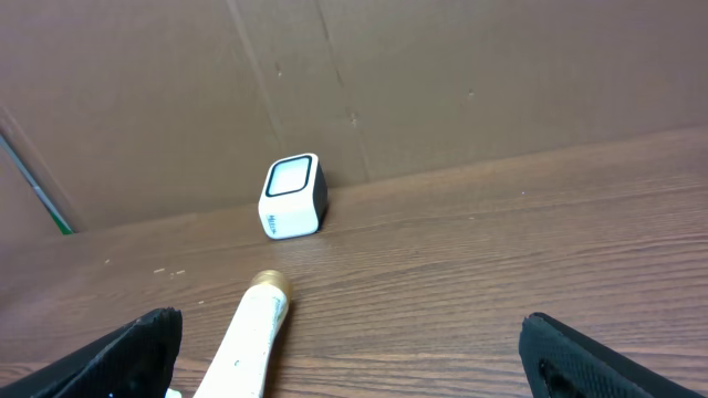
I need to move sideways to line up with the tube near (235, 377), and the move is nine centimetres to the left.
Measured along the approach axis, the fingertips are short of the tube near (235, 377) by thirteen centimetres.
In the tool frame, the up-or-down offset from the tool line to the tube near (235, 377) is eighteen centimetres down.
